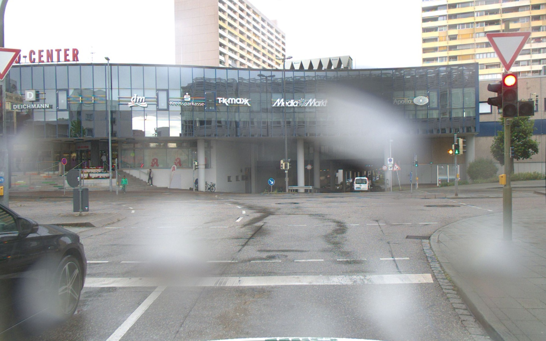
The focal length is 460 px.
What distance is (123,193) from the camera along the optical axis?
44.2m

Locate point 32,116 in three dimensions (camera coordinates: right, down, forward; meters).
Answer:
(-5.91, -1.17, 11.06)

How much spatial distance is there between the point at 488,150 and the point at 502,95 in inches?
248

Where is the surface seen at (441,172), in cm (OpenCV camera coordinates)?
(2007, 58, 5614)

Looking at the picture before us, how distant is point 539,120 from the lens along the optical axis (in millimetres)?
52712

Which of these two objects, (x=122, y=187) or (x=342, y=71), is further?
(x=342, y=71)

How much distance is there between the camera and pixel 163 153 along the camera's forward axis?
51.2 meters

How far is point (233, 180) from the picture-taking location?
57.5 meters

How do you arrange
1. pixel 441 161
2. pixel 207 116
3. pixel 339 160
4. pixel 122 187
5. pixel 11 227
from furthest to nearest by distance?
pixel 339 160 > pixel 441 161 > pixel 207 116 > pixel 122 187 > pixel 11 227

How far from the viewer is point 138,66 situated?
150 ft

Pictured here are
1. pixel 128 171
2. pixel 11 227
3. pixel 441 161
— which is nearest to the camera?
pixel 11 227

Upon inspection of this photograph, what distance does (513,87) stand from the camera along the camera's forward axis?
2107 inches

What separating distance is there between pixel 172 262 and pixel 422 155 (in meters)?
53.5

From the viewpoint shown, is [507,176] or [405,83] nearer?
[507,176]

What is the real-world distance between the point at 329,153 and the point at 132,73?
26.9 m

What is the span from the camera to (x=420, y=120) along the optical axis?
4959 centimetres

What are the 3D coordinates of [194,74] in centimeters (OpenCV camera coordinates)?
(-853, -915, 4703)

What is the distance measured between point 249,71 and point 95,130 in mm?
16577

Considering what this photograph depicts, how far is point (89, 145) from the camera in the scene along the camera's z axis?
51.0m

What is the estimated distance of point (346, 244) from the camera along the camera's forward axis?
8.62 meters

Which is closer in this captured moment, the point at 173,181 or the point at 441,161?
the point at 173,181

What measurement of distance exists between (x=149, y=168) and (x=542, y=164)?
44625 mm

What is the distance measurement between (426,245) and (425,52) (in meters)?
3.76
